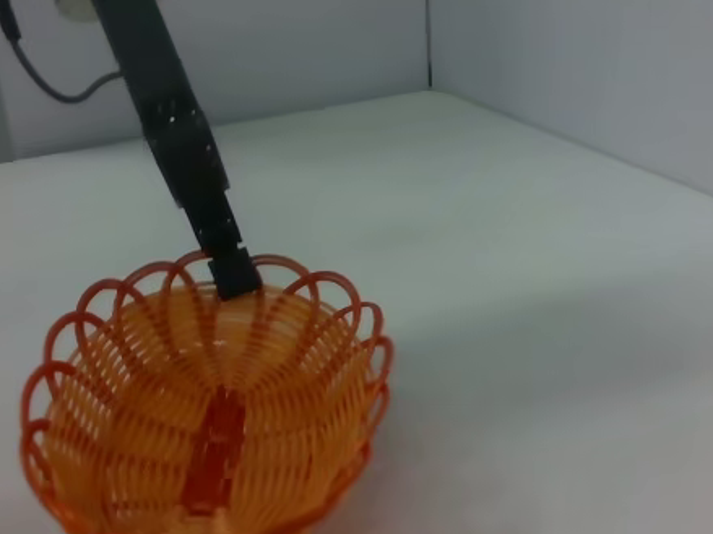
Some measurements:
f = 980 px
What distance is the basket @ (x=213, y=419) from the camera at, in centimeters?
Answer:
40.9 centimeters
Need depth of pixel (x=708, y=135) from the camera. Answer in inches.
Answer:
25.3 inches
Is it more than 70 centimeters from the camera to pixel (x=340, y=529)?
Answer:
No
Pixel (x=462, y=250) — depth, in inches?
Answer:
23.4 inches
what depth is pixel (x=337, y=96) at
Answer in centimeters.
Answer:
93.9 centimeters
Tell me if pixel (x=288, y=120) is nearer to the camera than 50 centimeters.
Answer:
No
